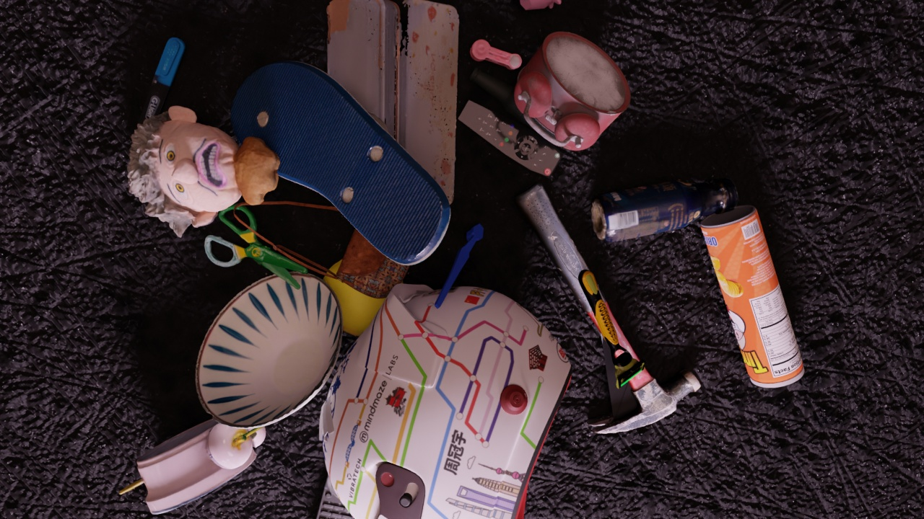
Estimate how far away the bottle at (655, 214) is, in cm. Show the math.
Opposite edges: (592, 221), (737, 193)
Actual size across the line of sight ≈ 16.9 cm
Size in the image = √((737 − 592)² + (221 − 193)²) = 148 px
Focal length ≈ 660 px
Depth = focal length × actual size / size in the image = 660 × 16.9 / 148 = 75.4 cm
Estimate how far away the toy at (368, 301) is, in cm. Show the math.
Opposite edges: (323, 278), (403, 278)
Actual size across the line of sight ≈ 9.0 cm
Size in the image = 403 − 323 = 80 px
Depth = focal length × actual size / size in the image = 660 × 9.0 / 80 = 74.2 cm
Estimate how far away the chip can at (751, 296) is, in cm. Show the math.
Opposite edges: (727, 211), (781, 386)
Actual size across the line of sight ≈ 21.7 cm
Size in the image = √((781 − 727)² + (386 − 211)²) = 183 px
Depth = focal length × actual size / size in the image = 660 × 21.7 / 183 = 78.3 cm
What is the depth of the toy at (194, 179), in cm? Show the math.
Opposite edges: (127, 164), (279, 164)
Actual size across the line of sight ≈ 15.2 cm
Size in the image = 279 − 127 = 152 px
Depth = focal length × actual size / size in the image = 660 × 15.2 / 152 = 66.0 cm
